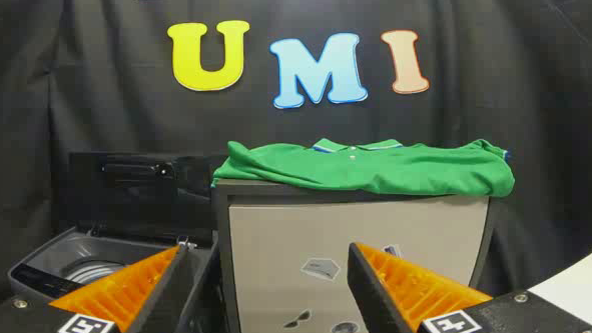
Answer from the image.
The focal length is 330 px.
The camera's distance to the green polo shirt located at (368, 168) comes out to 0.439 metres.
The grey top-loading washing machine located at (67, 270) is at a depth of 0.571 metres.
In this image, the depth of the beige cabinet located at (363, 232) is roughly 0.433 metres.
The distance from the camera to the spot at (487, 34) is 0.995 metres.
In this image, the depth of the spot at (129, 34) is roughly 1.063 metres.
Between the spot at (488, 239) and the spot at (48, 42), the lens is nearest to the spot at (488, 239).
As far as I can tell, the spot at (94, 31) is 1.002 metres from the camera.
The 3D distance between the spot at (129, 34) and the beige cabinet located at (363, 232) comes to 1.186 metres.
